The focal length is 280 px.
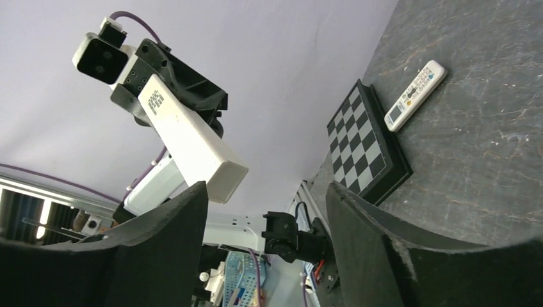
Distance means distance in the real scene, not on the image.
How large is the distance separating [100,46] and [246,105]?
0.54 meters

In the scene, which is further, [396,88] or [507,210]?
[396,88]

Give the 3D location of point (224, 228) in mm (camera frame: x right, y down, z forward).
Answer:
(-93, 151, 561)

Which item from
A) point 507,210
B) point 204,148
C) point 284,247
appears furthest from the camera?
point 284,247

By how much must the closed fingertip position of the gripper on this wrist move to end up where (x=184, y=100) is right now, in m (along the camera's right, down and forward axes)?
(-0.069, -0.061, 0.078)

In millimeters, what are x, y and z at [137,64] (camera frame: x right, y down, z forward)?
(-143, -98, 298)

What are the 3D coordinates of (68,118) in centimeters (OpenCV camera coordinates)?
(-57.2, -10.1, 77.6)

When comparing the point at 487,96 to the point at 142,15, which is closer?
the point at 487,96

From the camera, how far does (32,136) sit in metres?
0.78

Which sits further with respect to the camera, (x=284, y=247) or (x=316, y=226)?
(x=316, y=226)

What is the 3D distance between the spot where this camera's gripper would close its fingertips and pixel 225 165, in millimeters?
28

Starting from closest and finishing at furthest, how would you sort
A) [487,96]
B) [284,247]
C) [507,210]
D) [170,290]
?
[170,290] → [507,210] → [487,96] → [284,247]

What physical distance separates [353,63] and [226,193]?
2.477 ft

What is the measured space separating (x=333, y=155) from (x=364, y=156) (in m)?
0.13

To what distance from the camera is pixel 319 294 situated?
572mm

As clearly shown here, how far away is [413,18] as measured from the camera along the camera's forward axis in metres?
0.60

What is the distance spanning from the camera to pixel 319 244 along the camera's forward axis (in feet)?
1.98

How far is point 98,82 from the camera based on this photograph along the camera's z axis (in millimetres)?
755

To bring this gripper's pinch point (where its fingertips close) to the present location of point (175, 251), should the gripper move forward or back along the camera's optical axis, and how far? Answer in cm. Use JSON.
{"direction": "back", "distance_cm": 5.3}

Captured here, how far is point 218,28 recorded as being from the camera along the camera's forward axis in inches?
29.38

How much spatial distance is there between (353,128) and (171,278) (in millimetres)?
568

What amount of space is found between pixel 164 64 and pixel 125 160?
0.65 m

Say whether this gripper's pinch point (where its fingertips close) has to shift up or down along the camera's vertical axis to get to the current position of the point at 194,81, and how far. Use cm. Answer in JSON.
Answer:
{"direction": "up", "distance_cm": 9.2}

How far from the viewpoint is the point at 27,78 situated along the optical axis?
28.94 inches

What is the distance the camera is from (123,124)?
797 millimetres

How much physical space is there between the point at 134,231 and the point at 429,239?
0.270 feet

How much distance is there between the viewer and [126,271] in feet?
0.21
